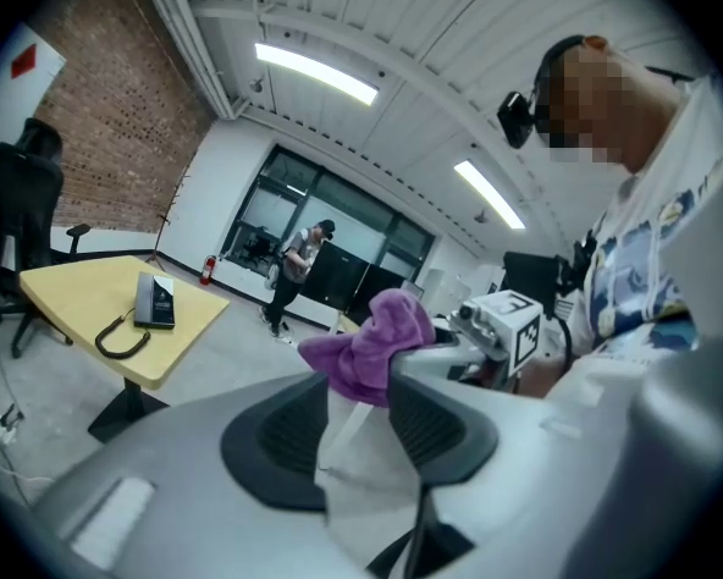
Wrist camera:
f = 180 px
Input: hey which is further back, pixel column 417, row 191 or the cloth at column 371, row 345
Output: Pixel column 417, row 191.
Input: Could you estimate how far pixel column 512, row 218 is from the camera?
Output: Around 166.7 cm.
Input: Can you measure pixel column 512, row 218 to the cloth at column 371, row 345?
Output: Around 240.6 cm.
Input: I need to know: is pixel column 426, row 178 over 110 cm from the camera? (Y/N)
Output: Y.
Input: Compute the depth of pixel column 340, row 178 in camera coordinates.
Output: Around 294.2 cm.
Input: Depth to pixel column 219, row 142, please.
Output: Around 193.2 cm.
